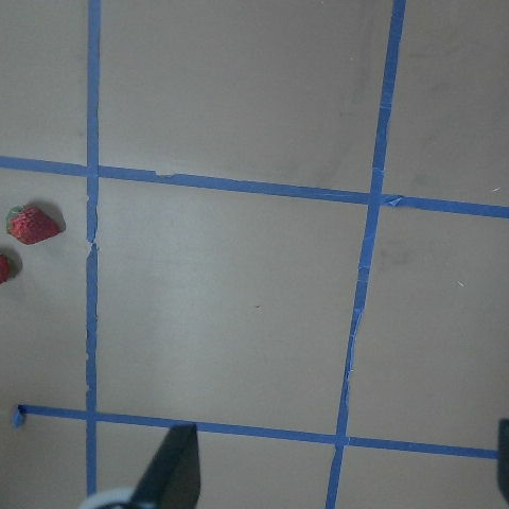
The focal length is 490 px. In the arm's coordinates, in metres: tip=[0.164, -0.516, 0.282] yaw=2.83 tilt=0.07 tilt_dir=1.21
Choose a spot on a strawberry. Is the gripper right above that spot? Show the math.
Strawberry: pixel (29, 225)
Where the gripper would land: (325, 266)
Error right in the picture ≈ -0.244 m
Error up in the picture ≈ 0.045 m
Picture right, in the arm's axes = (cos(yaw), sin(yaw)) = (cos(2.83), sin(2.83)) = (-0.952, 0.307)
Picture up, in the arm's axes = (-sin(yaw), cos(yaw)) = (-0.307, -0.952)
Move = error right * picture right + error up * picture up = -0.244 * (-0.952, 0.307) + 0.045 * (-0.307, -0.952) = (0.218, -0.118) m
New position = tip + move = (0.164, -0.516) + (0.218, -0.118) = (0.382, -0.634) m
Length of the move = sqrt(0.218^2 + (-0.118)^2) = 0.248 m
Lined up (within 0.02 m)? 0.248 >= 0.02, so no
